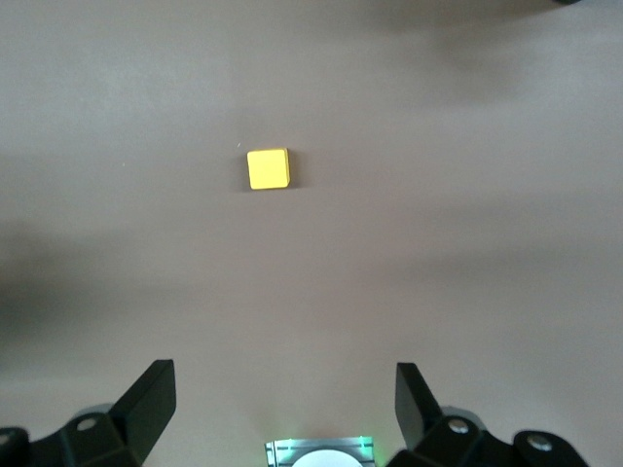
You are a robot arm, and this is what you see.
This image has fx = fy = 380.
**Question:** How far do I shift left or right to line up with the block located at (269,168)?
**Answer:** Something like 4.5 cm to the left.

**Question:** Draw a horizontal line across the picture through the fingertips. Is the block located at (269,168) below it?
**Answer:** No.

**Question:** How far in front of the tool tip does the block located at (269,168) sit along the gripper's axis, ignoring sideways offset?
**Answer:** About 35.1 cm.

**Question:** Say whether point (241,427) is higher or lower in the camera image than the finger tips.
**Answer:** Point (241,427) is lower in the camera image.

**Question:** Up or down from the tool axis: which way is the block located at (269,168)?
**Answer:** Move up.

